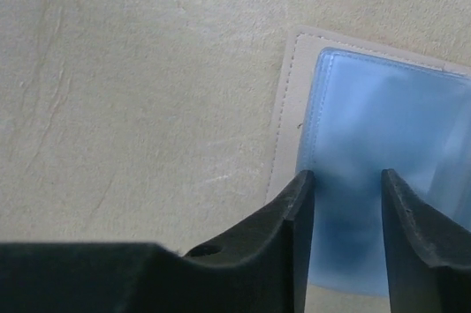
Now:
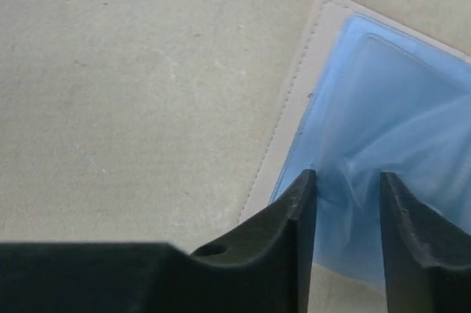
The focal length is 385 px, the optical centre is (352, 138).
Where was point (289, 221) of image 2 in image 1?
on the gripper
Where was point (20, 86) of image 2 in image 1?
[232, 35]
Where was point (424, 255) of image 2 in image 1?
on the gripper
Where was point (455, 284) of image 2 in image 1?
on the gripper
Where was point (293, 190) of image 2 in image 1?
on the gripper
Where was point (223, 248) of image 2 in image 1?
on the gripper
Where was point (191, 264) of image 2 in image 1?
on the gripper
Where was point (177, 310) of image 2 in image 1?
on the gripper
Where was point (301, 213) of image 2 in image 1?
on the gripper
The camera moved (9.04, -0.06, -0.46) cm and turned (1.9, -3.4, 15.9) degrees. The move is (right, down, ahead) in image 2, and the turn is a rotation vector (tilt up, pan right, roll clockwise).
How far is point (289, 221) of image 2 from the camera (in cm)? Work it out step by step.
In image 1: it moves with the camera, so can't triangulate
Depth by eye ≈ 9.2 cm
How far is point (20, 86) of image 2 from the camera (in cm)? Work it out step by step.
In image 1: (232, 35)
Lens distortion: too large to triangulate
Depth by eye ≈ 15.6 cm
